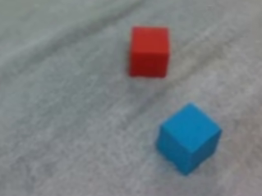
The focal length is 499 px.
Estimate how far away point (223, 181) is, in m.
0.475
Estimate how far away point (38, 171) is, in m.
0.482
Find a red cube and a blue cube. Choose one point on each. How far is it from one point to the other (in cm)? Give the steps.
Red cube: at (149, 50), depth ~ 53.7 cm
Blue cube: at (188, 138), depth ~ 45.7 cm
Gap across the image ~ 8.3 cm
Depth gap = 53.7 - 45.7 = 8.0 cm
Straight-line distance = sqrt(gap across the image**2 + depth gap**2) = sqrt(8.3**2 + 8.0**2) = 11.5 cm
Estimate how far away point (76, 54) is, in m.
0.597
